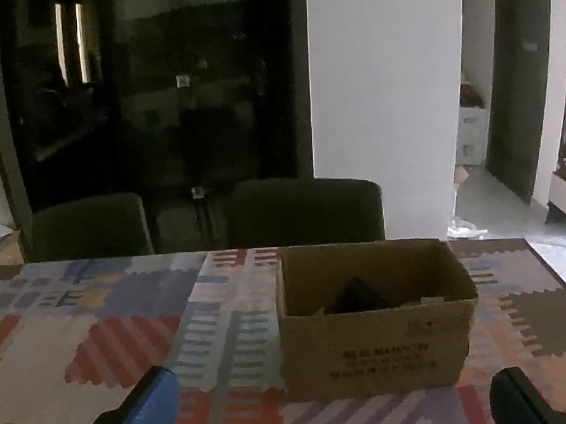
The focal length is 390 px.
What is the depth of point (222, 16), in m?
1.281
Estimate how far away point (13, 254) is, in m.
1.512
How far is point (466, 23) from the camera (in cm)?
334.9
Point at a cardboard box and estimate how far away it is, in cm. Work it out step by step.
Position in the image: (408, 346)
Opposite edges: (278, 325), (472, 312)
Size in the image = √((472 - 278)² + (325 - 312)²) = 194 px
True size ≈ 22.2 cm
Depth = focal length × true size / size in the image = 390 × 22.2 / 194 = 44.6 cm
